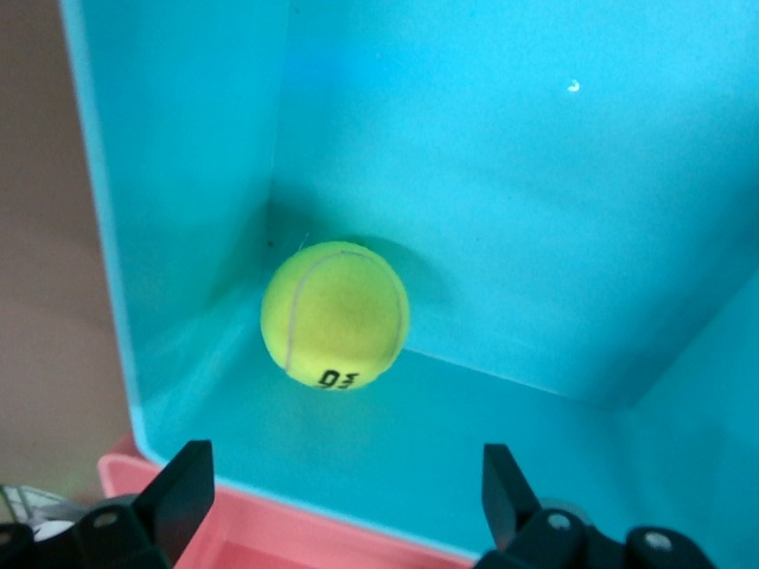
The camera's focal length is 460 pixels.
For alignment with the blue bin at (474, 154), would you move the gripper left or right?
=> right
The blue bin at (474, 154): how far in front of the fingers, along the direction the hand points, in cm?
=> 3.6
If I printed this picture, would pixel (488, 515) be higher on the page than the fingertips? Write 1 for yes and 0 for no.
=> 0
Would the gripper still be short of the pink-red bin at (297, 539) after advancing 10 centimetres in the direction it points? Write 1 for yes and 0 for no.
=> 1
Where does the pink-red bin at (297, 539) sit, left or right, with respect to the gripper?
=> left
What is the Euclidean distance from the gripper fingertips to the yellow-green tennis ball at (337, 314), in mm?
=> 54
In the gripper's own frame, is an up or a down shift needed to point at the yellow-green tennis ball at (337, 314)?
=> up
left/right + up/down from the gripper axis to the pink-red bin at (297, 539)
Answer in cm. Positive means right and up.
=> -6.6, -20.4
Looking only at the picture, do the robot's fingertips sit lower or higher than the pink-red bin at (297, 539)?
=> higher
